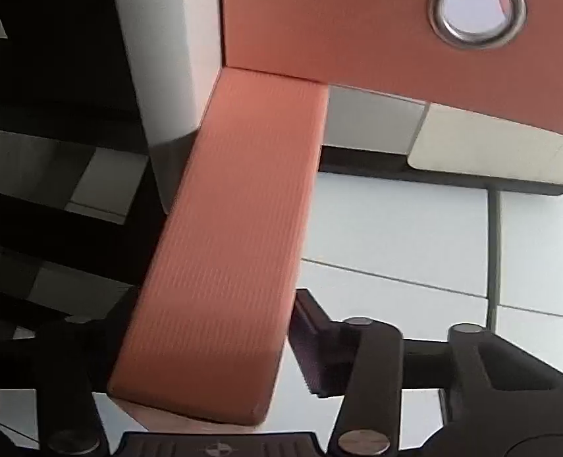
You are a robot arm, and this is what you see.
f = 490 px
What is the distance between the camera and the spot at pixel 400,297 (centimetres)? Digits only.
72.3
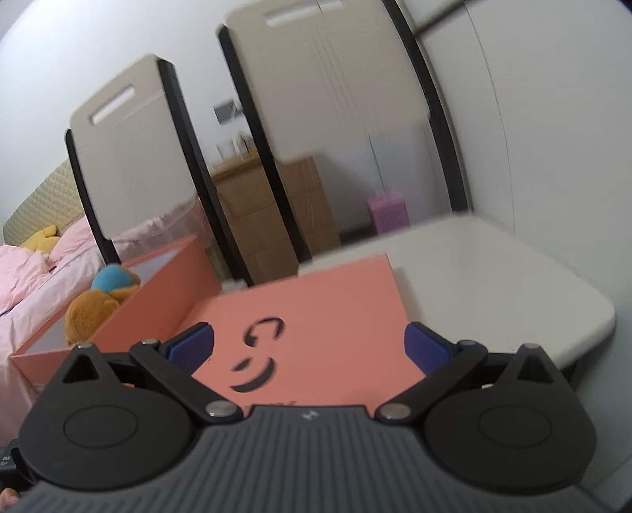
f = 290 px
What is the distance between the camera and the spot at pixel 266,26 (centimetres)? Digits only.
41.5
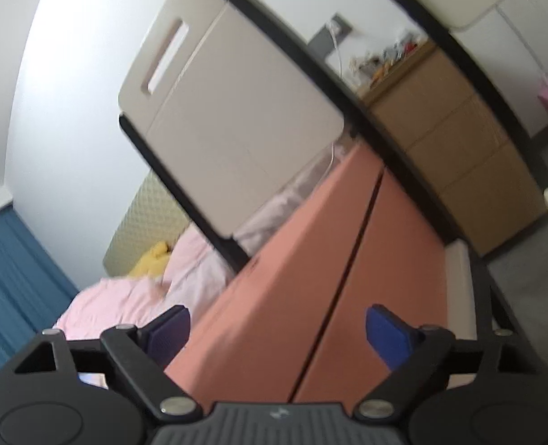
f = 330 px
What is the distance between the camera and the spot at pixel 489,50 (centimetres)? Digits only.
88.0
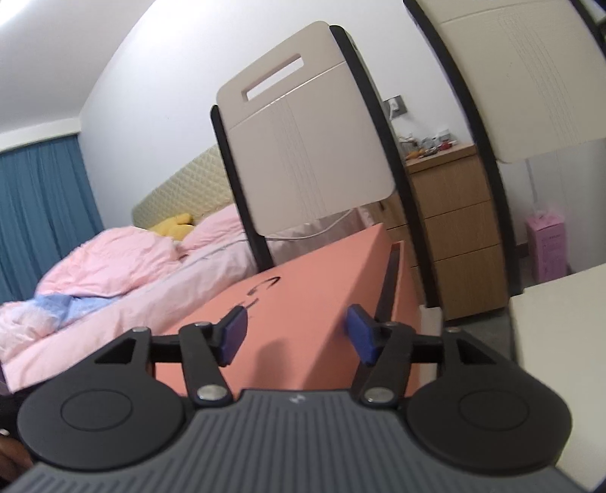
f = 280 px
What is the distance between the camera and the spot at pixel 455,157 (centimetres)? Digits only.
69.8
